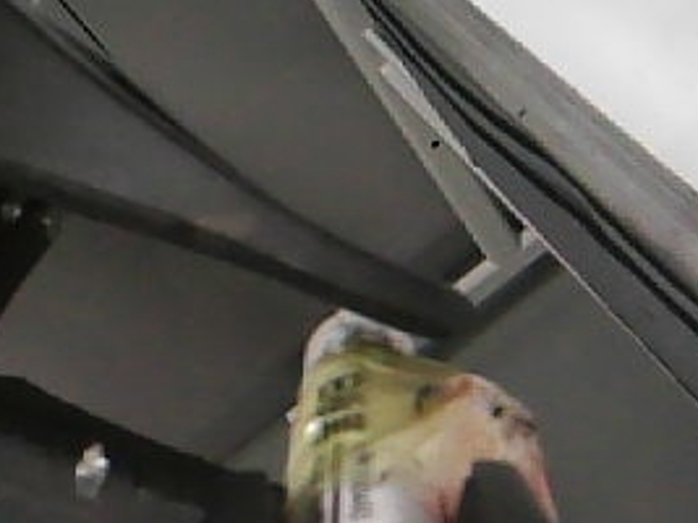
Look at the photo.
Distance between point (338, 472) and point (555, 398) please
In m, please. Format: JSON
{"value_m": 1.3}

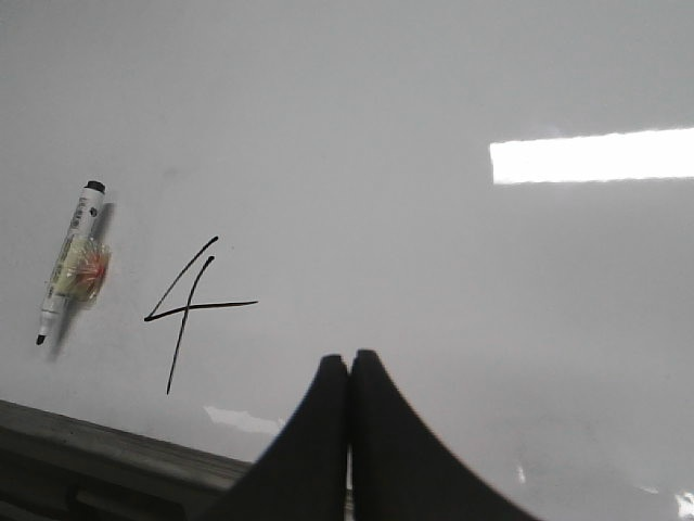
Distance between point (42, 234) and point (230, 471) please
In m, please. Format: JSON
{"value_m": 0.3}

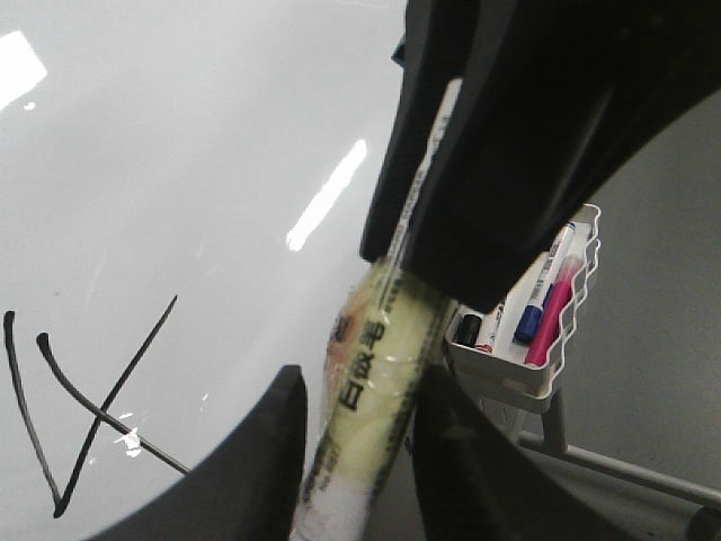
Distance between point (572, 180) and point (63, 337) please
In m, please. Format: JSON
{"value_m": 0.2}

